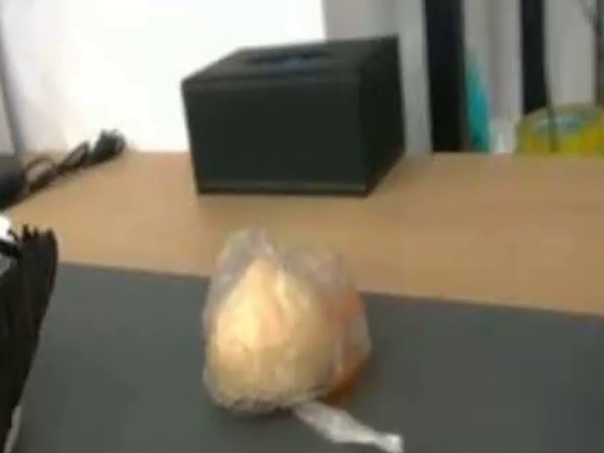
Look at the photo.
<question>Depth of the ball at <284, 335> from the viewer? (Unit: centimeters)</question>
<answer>Depth: 40.1cm.</answer>
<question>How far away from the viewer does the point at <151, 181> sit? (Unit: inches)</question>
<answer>About 33.0in from the camera.</answer>
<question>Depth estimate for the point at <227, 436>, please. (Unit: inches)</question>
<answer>About 16.0in.</answer>
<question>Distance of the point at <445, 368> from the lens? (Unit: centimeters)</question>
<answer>42.5cm.</answer>
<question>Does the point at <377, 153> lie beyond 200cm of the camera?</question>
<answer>nope</answer>
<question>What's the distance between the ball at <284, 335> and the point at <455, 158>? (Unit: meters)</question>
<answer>Roughly 0.385m.</answer>
